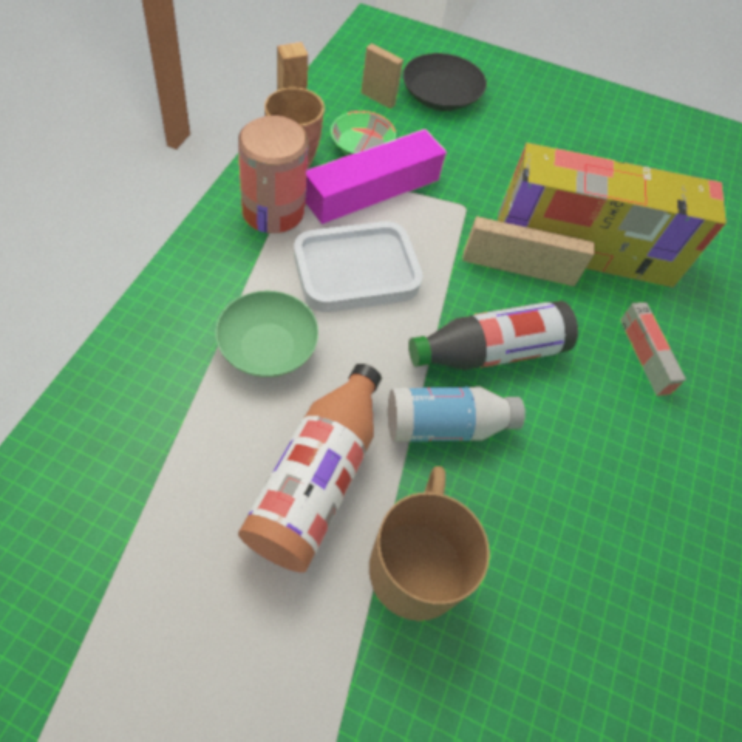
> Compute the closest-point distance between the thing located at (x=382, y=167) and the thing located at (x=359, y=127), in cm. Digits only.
1.3
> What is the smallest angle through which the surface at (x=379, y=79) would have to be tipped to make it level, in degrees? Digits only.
90
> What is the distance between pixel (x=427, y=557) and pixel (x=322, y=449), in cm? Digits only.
13.4
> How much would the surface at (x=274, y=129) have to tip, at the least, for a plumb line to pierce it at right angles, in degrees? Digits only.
0
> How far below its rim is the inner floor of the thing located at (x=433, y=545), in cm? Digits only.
7.0
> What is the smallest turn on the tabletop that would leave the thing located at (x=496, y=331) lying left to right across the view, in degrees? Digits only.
16
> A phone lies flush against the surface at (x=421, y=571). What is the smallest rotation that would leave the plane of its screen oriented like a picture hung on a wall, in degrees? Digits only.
90
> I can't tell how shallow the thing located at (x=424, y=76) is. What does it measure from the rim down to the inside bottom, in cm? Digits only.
1.8
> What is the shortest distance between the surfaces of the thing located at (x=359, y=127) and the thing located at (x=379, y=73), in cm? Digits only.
4.4
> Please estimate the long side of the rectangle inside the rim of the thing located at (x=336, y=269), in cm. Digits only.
11.4
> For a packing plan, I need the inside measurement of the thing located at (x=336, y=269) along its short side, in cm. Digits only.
8.5
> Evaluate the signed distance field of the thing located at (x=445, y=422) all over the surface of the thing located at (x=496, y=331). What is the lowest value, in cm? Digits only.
2.7
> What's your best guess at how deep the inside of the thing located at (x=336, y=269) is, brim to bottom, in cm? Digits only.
1.1
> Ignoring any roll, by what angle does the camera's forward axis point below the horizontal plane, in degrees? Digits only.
58
